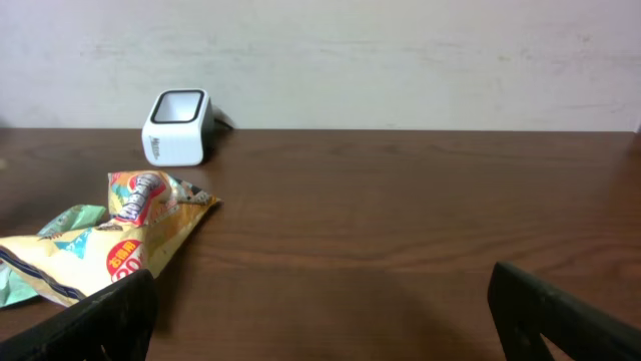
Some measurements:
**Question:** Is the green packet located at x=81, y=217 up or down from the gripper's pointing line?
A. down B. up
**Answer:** A

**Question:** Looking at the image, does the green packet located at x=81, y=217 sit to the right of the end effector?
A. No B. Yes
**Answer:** A

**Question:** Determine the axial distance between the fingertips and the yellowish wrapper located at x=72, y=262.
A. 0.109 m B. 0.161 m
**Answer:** A

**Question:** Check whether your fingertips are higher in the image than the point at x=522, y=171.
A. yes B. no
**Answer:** B

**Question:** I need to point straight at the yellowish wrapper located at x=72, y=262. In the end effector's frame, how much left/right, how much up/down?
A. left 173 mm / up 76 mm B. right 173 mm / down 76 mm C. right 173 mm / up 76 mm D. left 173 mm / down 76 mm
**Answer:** D

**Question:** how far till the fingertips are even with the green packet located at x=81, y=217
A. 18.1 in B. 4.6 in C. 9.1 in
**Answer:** C

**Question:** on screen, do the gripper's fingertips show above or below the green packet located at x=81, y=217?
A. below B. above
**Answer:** A

